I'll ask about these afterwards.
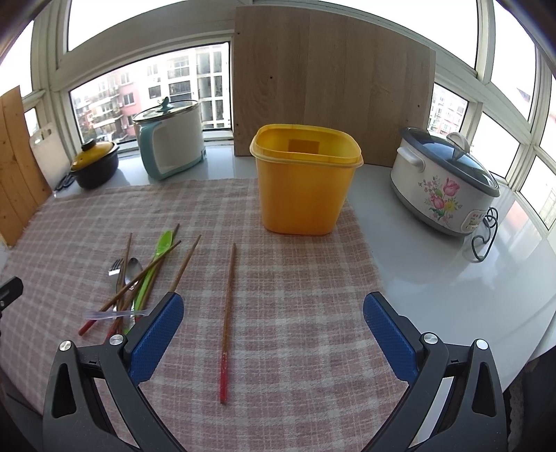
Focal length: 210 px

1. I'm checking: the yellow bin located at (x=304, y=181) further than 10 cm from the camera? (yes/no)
Yes
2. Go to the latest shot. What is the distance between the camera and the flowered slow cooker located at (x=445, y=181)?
27.9 cm.
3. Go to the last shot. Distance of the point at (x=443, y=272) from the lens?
Maybe 28.9 cm.
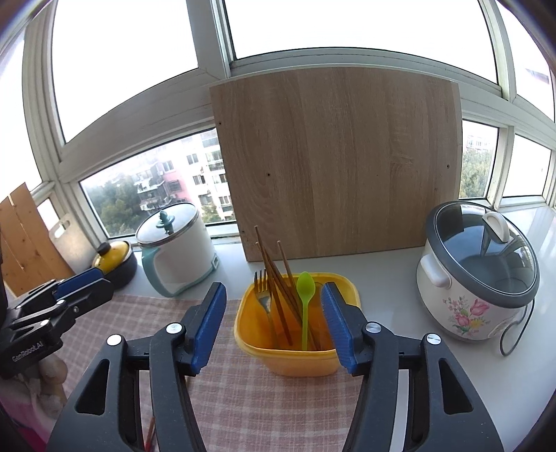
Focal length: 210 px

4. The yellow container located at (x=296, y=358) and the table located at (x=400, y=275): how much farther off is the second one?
About 21.9 cm.
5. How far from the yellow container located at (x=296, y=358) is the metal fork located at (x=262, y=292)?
Around 10.9 cm, point to point.
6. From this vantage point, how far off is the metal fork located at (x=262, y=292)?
It's about 27.9 cm away.
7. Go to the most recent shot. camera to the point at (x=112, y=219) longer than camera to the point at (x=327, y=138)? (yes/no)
Yes
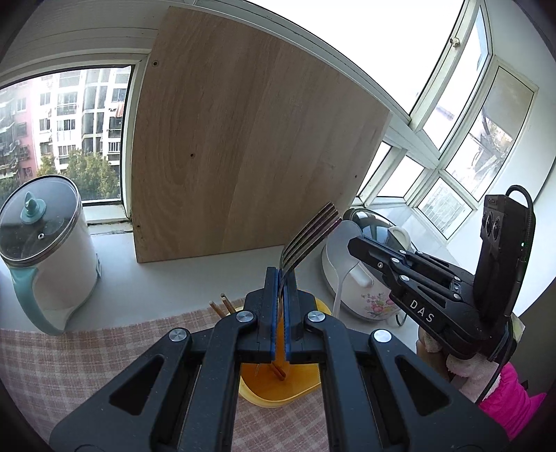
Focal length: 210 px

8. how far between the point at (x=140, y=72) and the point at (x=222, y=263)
About 37.6 cm apart.
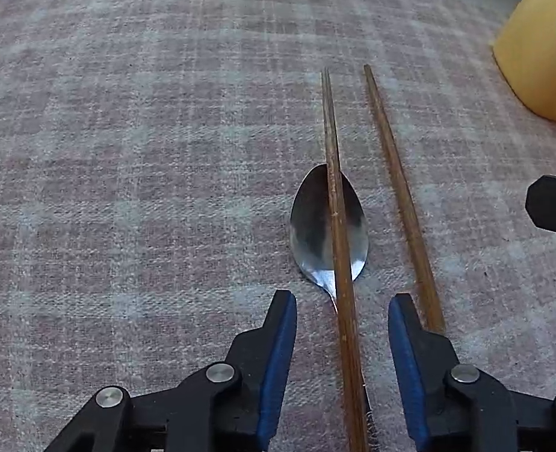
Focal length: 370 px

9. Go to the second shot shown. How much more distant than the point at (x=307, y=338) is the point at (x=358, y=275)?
15.1 cm farther.
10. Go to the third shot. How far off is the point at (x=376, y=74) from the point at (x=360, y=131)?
25.4 cm or so.
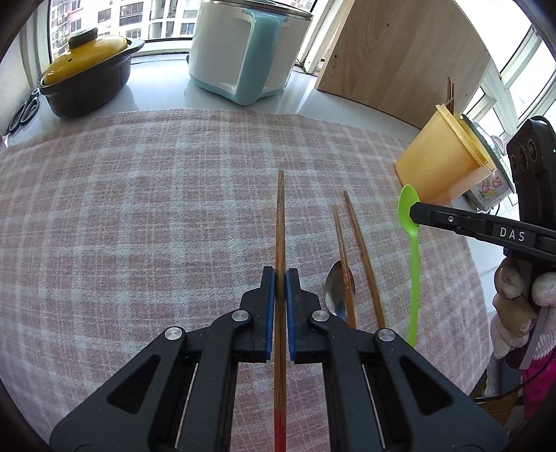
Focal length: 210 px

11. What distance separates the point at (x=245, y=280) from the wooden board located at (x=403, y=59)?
Roughly 52.8 cm in a straight line.
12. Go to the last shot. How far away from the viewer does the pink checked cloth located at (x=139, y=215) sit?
It's roughly 15.7 cm from the lens.
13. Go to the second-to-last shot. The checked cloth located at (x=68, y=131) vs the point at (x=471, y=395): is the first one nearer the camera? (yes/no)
No
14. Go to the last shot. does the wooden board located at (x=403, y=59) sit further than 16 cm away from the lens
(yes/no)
Yes
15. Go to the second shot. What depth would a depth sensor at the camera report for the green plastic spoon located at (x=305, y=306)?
Its depth is about 26.5 cm.
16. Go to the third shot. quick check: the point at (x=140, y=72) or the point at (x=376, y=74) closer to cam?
The point at (x=140, y=72), it seems.
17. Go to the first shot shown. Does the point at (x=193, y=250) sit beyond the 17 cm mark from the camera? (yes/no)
Yes
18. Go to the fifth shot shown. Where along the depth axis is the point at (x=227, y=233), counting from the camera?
It's roughly 17.7 cm from the lens.
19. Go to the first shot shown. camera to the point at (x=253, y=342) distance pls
Roughly 21.7 cm.
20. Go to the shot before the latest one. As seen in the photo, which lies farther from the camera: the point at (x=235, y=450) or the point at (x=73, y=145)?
The point at (x=73, y=145), I'd say.
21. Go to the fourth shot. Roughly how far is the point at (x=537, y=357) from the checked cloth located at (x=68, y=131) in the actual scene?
Somewhere around 26.1 cm.
